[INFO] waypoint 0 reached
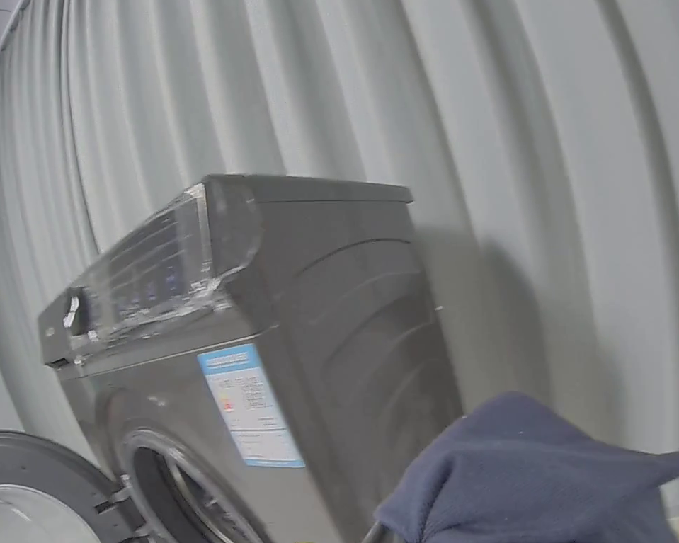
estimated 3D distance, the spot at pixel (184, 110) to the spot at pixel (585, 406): 1288 mm
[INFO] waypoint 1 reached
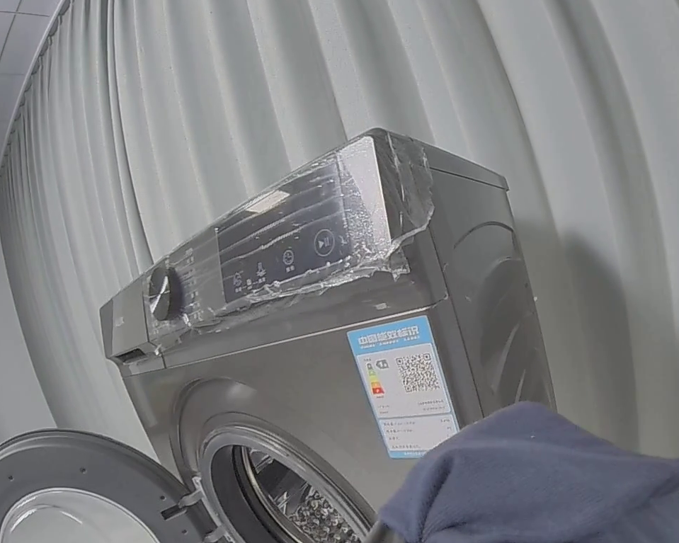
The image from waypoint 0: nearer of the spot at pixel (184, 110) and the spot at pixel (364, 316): the spot at pixel (364, 316)
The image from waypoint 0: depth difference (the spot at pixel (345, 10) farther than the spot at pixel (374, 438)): 365 mm
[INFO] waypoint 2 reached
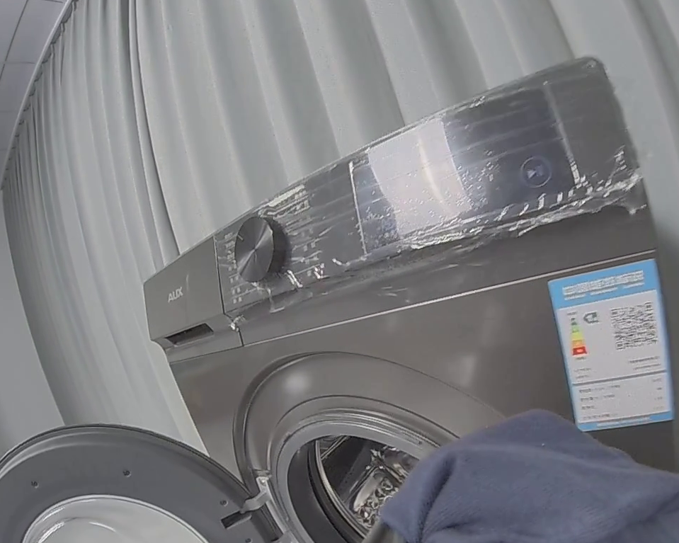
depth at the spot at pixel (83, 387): 2400 mm
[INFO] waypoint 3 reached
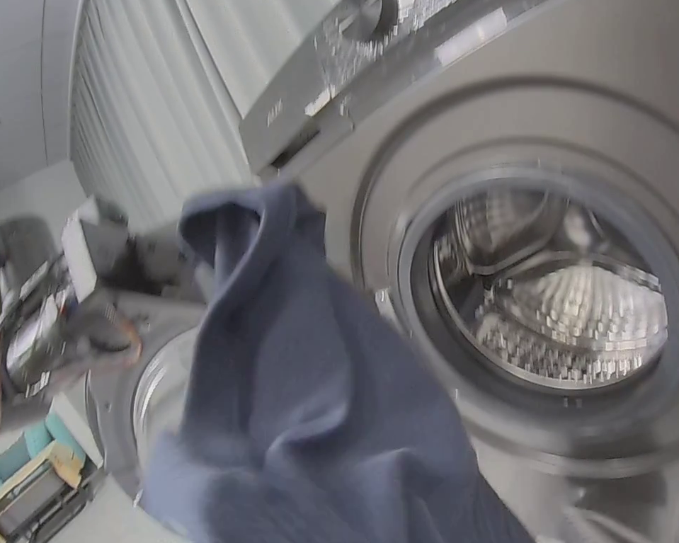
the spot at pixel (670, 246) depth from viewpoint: 205 mm
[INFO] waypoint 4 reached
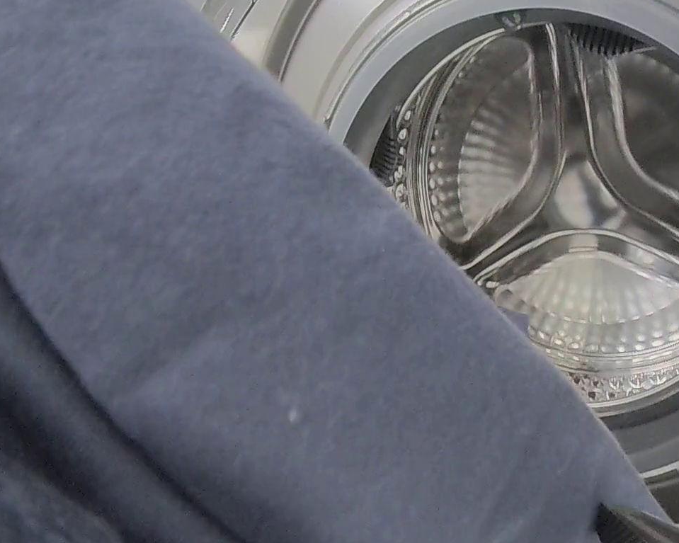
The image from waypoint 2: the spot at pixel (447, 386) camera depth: 261 mm
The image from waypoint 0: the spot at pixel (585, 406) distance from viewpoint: 633 mm
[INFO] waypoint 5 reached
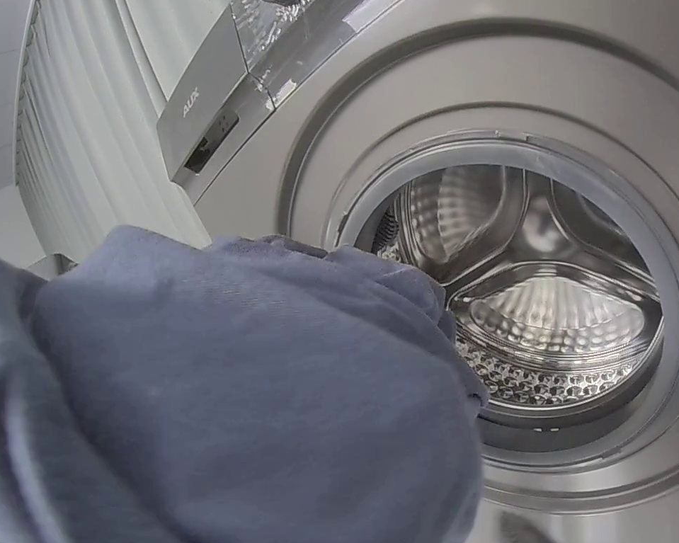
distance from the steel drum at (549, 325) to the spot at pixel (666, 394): 337 mm
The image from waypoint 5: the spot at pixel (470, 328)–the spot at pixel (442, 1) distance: 528 mm
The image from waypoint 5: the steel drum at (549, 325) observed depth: 516 mm
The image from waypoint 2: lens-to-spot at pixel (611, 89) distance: 166 mm
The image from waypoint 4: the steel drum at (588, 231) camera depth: 392 mm
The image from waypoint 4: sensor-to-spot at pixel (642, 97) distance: 306 mm
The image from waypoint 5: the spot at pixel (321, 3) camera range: 240 mm
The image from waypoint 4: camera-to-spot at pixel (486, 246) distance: 503 mm
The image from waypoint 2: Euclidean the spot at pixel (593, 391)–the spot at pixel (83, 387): 3106 mm
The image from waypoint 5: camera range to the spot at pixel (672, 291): 173 mm
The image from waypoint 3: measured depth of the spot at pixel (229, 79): 1288 mm
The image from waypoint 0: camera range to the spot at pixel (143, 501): 520 mm
